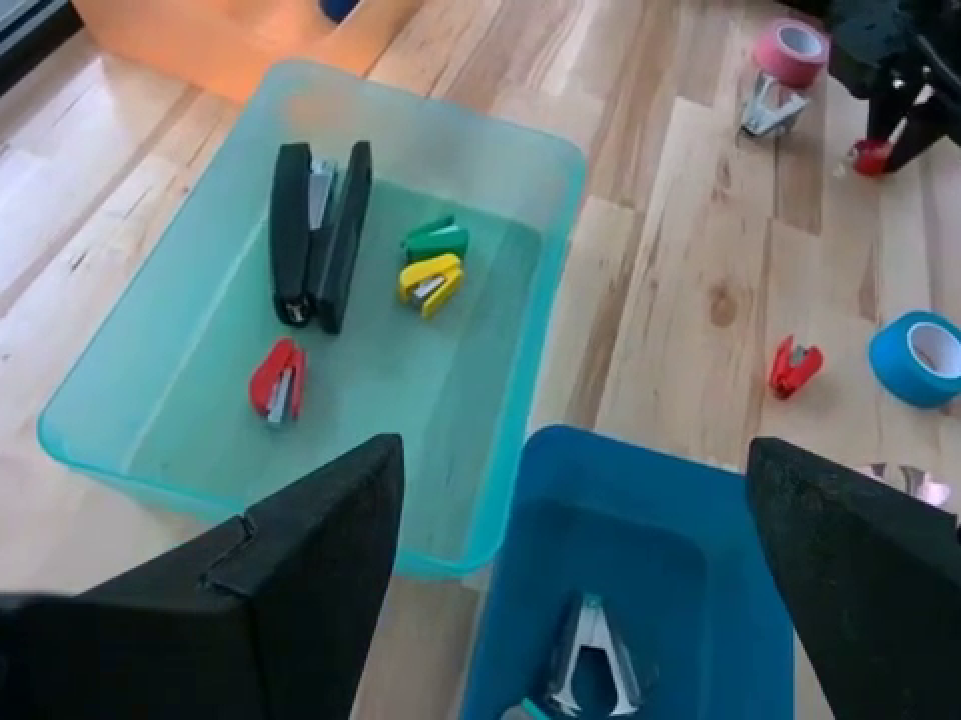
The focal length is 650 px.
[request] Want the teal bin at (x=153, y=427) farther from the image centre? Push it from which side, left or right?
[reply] Right
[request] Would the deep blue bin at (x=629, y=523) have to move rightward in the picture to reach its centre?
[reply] No
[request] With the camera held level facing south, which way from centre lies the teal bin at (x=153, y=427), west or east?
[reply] East
